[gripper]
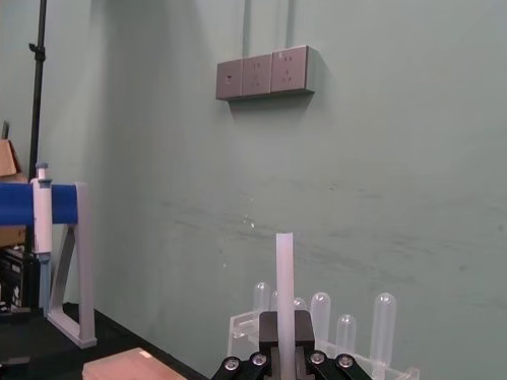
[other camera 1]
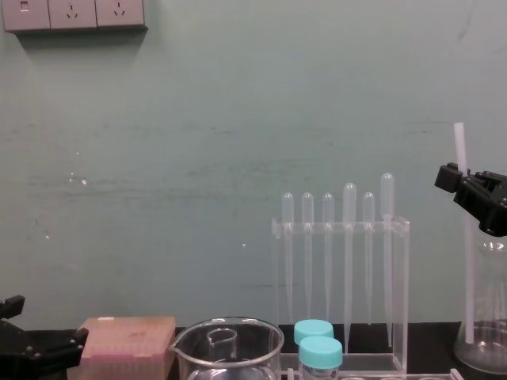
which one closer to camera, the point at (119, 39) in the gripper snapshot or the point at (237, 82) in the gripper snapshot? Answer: Of the two, the point at (119, 39) in the gripper snapshot and the point at (237, 82) in the gripper snapshot, the one nearest the camera is the point at (237, 82) in the gripper snapshot.
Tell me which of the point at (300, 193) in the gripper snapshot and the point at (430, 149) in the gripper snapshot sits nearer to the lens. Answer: Comparing how far the point at (300, 193) in the gripper snapshot and the point at (430, 149) in the gripper snapshot are from the camera, the nearer is the point at (430, 149) in the gripper snapshot.
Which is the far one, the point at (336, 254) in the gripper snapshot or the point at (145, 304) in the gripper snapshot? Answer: From the camera's viewpoint, the farther of the point at (336, 254) in the gripper snapshot and the point at (145, 304) in the gripper snapshot is the point at (145, 304) in the gripper snapshot.
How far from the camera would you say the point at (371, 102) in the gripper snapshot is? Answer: Measured from the camera, the point at (371, 102) in the gripper snapshot is 72.6 centimetres away.
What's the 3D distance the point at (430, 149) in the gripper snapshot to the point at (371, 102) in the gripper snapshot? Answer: From the point at (430, 149) in the gripper snapshot to the point at (371, 102) in the gripper snapshot it is 14.0 centimetres.
